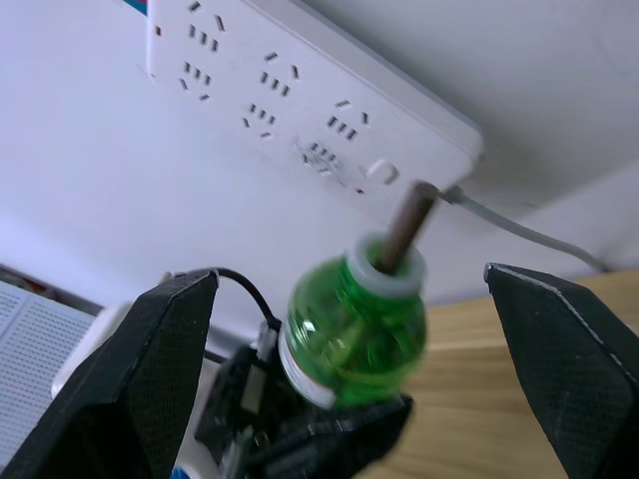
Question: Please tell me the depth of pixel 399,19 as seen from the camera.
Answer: 194 mm or so.

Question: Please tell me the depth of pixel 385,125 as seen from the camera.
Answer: 203 mm or so.

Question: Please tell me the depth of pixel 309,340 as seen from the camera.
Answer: 113 mm or so.

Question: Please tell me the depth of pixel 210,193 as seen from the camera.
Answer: 410 mm or so.

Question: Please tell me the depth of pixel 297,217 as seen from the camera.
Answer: 396 mm or so.

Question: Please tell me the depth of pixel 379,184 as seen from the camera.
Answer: 241 mm or so.

